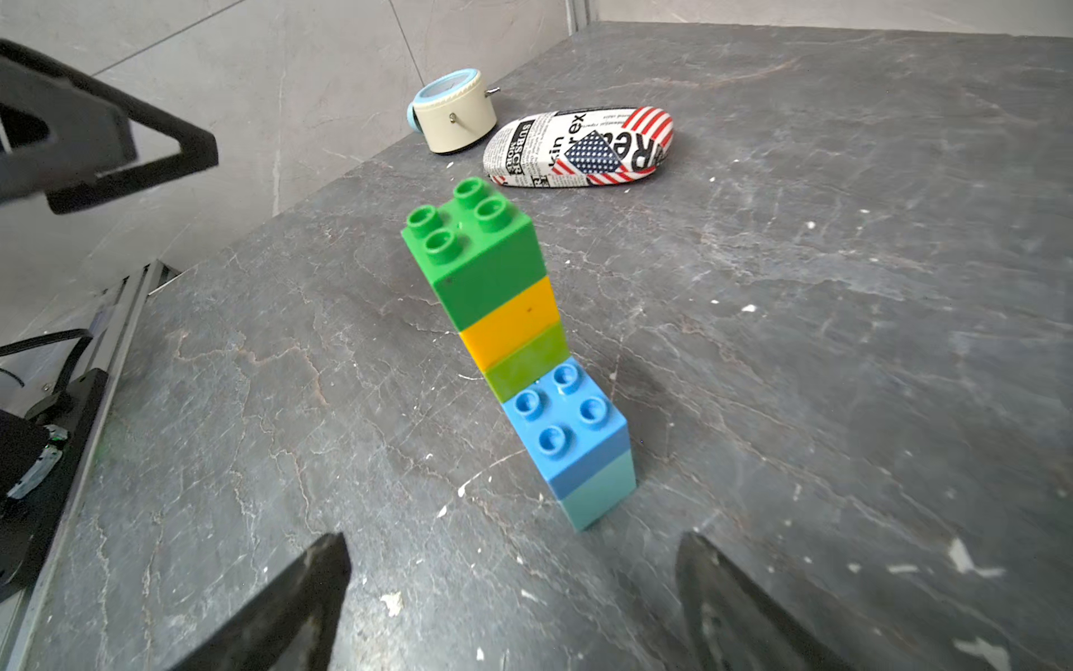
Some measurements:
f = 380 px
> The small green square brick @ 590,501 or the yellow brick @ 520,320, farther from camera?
The small green square brick.
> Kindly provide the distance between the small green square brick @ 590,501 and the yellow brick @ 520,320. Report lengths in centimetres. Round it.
7 centimetres.
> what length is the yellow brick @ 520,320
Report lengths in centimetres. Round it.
3 centimetres.
